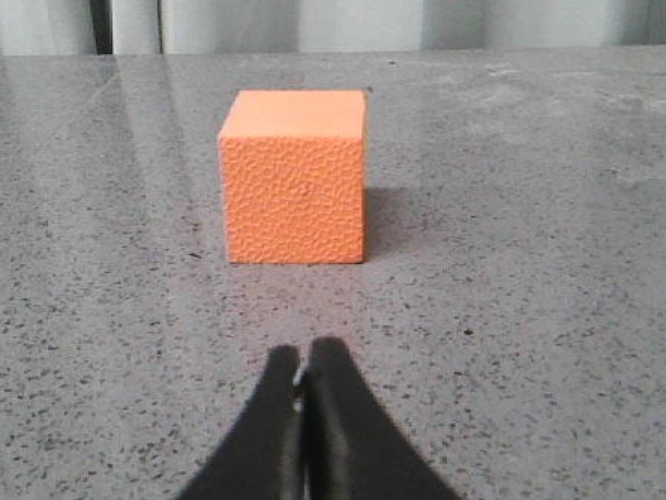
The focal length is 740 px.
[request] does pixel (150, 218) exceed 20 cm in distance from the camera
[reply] yep
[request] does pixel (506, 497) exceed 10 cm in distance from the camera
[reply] yep
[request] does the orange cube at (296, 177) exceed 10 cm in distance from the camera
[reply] yep
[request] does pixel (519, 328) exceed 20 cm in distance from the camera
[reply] yep
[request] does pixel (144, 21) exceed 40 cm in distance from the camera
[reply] yep
